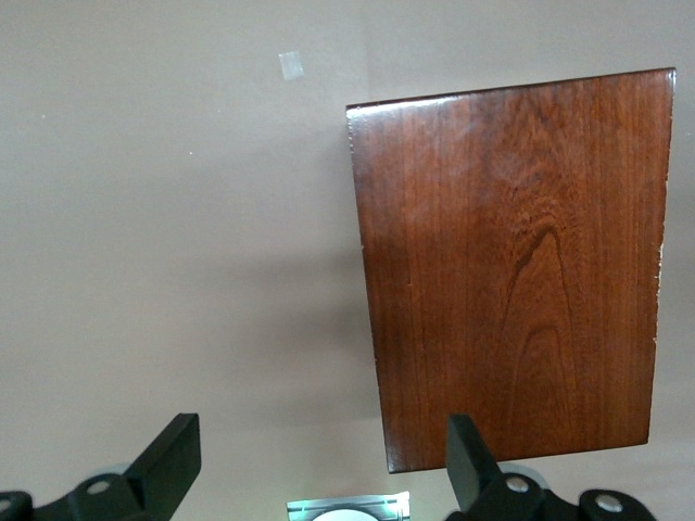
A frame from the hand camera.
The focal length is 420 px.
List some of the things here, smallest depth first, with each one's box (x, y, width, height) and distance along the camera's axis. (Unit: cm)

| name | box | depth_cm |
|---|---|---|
| brown wooden board | [348, 68, 326, 404] | 35.3 |
| white tape piece | [279, 51, 25, 29] | 50.6 |

